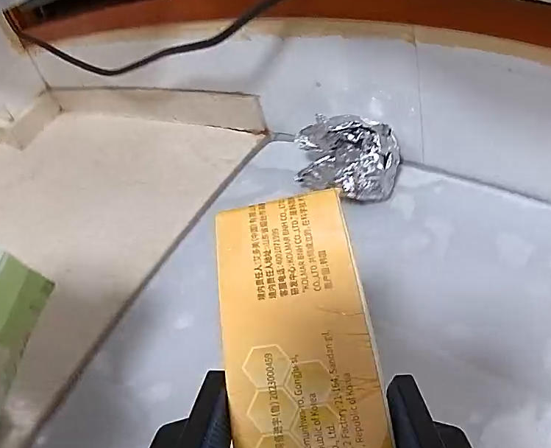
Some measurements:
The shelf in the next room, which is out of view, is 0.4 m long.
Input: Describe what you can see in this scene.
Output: A yellow box with printed text stands out in the foreground, between two dark gripper fingers at the bottom edge. Behind it, a crumpled piece of silver foil rests on a pale, glossy surface near a tiled wall. A black cable hangs at the upper left, and part of a green object shows at the left edge.
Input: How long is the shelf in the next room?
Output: The shelf in the next room is 0.4 m long.
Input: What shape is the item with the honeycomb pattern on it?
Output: It is a long rectangular box.
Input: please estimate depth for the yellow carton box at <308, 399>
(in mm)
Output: 99 millimeters
